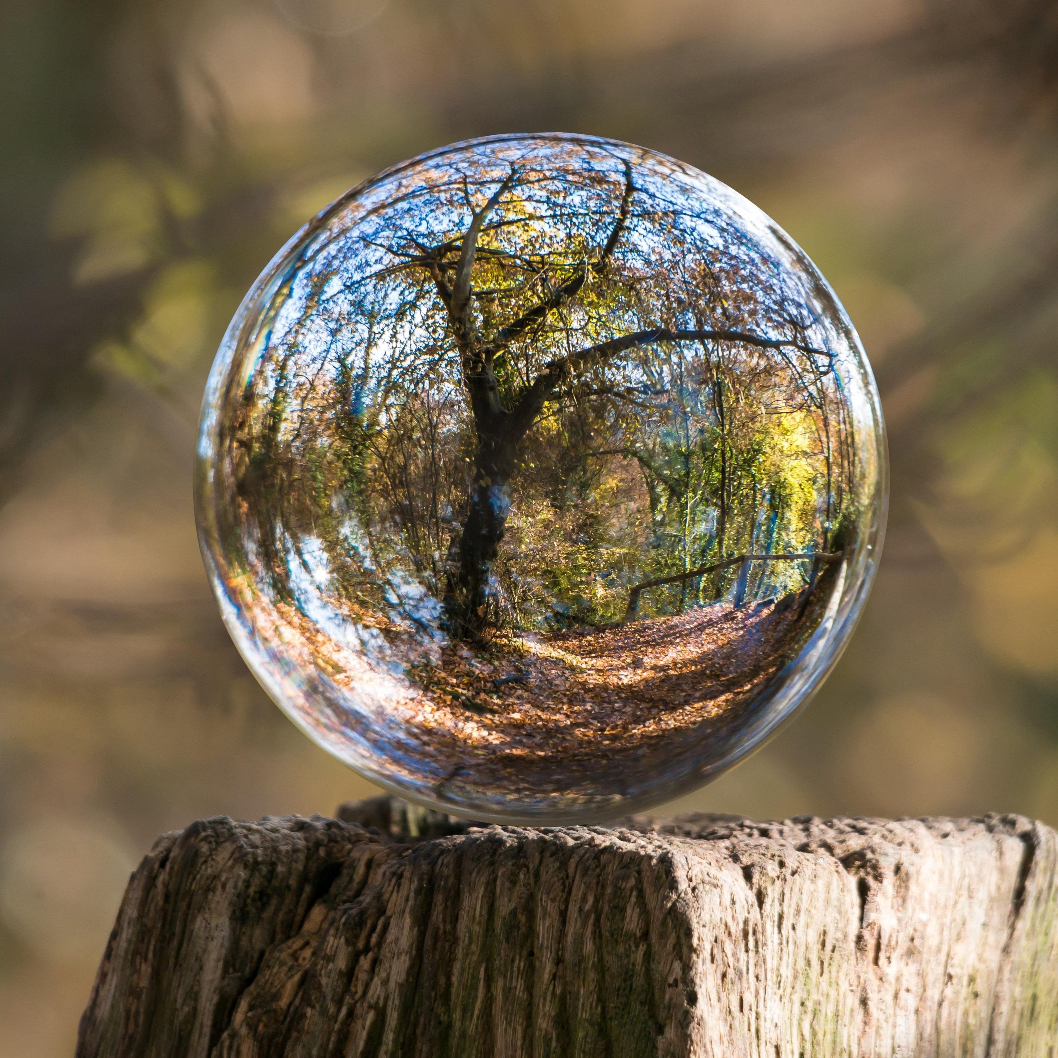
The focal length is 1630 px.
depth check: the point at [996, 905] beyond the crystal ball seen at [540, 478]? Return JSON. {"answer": true}
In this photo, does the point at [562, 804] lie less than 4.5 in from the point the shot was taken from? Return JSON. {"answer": false}
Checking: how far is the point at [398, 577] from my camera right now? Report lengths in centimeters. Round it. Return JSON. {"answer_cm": 19}
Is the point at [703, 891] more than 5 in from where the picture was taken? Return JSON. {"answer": true}
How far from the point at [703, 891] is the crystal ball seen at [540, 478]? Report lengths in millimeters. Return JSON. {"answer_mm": 50}
